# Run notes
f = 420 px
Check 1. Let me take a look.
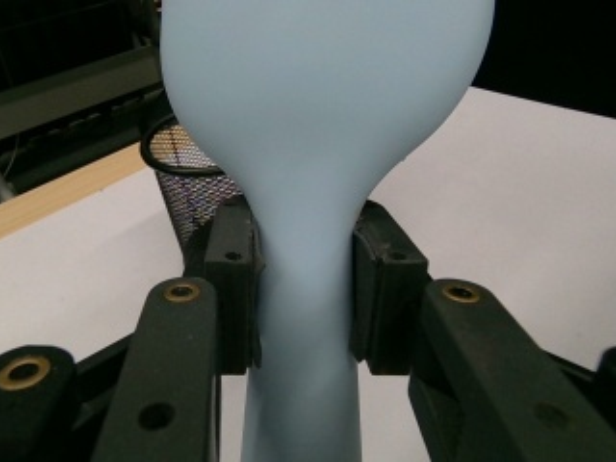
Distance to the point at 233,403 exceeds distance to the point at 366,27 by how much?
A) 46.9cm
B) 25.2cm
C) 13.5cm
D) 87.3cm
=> C)
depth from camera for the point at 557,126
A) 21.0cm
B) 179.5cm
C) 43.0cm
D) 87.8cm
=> C)
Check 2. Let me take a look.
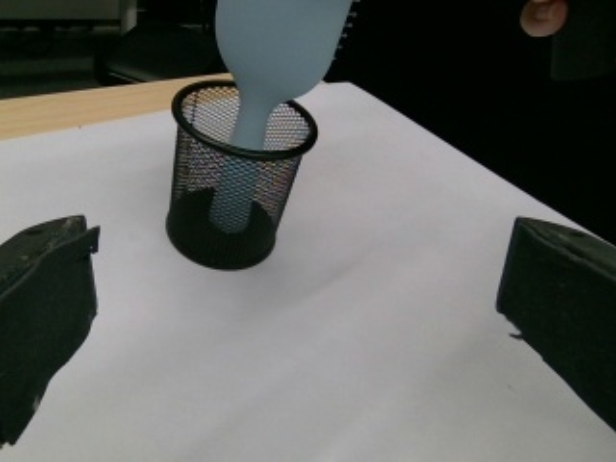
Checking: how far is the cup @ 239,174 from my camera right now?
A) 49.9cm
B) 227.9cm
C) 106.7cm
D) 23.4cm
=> D)
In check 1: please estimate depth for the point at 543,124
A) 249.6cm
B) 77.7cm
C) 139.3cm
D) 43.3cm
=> D)
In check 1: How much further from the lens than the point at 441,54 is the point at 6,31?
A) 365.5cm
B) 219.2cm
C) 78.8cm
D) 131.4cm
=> D)
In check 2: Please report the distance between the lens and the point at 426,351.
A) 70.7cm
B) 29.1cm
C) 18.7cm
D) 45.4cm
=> B)
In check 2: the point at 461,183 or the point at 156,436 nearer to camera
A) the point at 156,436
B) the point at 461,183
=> A)
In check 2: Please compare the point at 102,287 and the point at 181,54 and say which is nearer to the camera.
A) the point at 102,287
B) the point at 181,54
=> A)
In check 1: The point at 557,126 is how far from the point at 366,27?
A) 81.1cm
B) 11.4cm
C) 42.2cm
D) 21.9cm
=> C)
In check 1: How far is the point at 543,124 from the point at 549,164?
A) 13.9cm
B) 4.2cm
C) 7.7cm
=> C)
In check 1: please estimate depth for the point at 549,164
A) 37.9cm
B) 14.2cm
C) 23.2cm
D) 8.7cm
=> A)
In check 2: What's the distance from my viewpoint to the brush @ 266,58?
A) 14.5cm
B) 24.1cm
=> B)
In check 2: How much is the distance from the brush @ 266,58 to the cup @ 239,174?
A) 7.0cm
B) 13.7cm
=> A)
